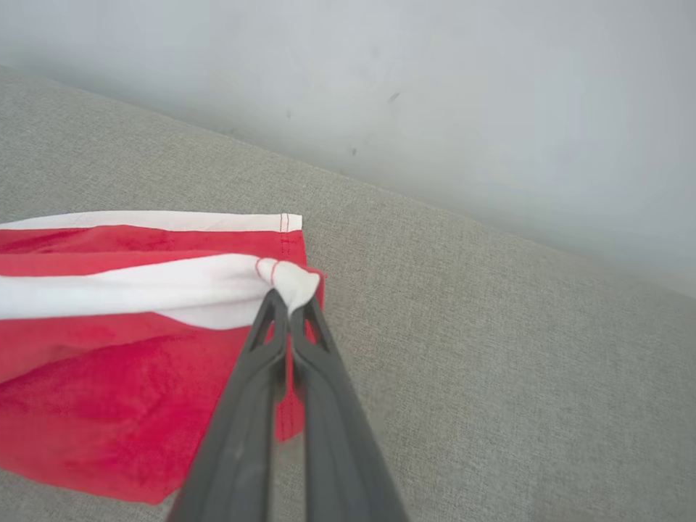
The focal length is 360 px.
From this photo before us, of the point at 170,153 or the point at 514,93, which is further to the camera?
the point at 514,93

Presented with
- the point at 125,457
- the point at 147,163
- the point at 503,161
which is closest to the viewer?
the point at 125,457

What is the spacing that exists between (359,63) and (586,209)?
0.953 feet

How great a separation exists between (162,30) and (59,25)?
0.177 metres

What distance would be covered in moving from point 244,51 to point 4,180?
264 mm

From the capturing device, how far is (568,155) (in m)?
0.372

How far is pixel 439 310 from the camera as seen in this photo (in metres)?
0.266

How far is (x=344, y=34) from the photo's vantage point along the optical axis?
334 millimetres

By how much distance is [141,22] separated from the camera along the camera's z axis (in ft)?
1.241

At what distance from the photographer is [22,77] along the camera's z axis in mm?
310

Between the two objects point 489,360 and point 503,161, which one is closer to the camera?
point 489,360

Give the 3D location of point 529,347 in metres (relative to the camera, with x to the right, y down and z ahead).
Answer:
(0.126, 0.061, 0.267)

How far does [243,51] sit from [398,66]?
0.170 metres

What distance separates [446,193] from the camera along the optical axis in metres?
0.462

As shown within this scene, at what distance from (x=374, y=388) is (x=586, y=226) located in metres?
0.350

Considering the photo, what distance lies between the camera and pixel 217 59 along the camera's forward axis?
1.294 feet

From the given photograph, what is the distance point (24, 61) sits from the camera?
0.489m

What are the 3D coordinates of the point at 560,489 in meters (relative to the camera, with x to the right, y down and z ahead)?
(0.126, 0.136, 0.224)

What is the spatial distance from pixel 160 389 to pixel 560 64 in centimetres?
37.9

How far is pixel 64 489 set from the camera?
17.0 cm

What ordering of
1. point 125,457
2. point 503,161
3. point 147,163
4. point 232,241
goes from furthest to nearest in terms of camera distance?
point 503,161
point 147,163
point 232,241
point 125,457

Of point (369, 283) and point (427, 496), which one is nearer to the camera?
point (427, 496)

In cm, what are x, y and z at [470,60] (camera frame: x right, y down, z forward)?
(10.7, -17.5, 32.4)
